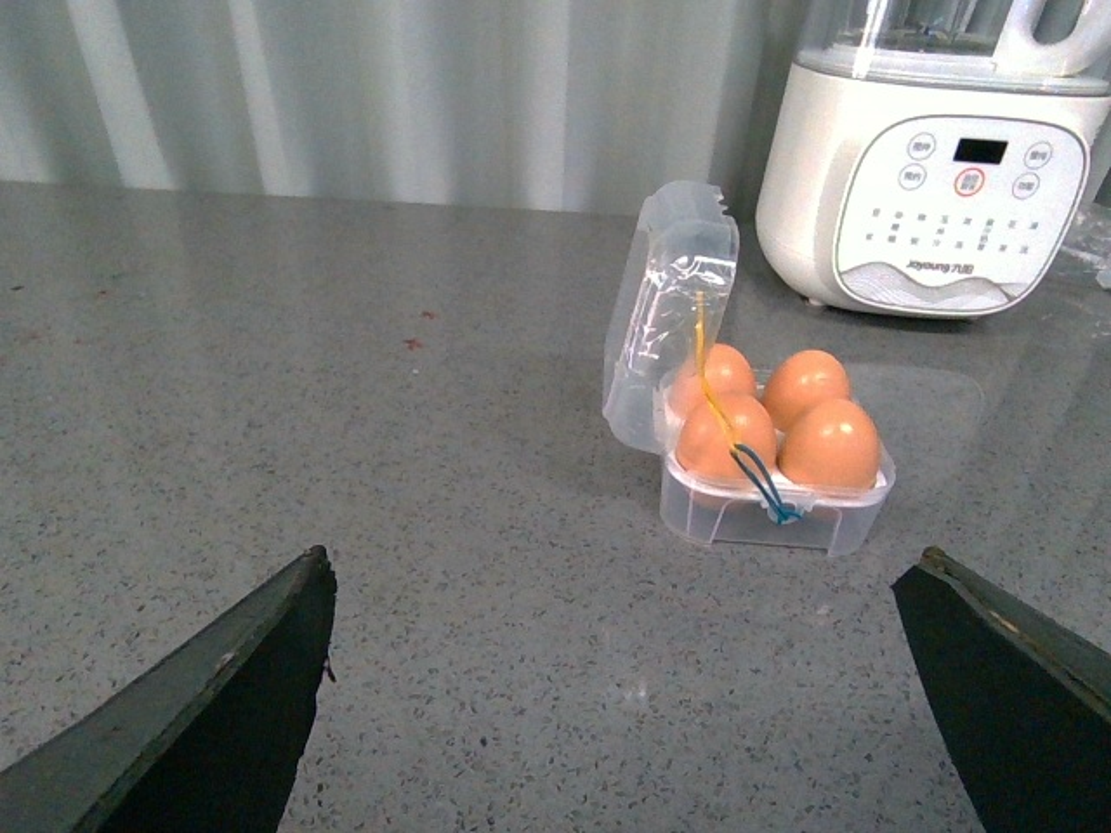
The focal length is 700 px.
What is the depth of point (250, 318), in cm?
49.1
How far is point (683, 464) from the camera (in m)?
0.302
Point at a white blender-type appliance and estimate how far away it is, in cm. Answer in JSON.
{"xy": [927, 174], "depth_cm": 46.0}
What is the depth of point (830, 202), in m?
0.488
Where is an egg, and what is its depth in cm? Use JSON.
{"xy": [830, 446], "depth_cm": 29.1}
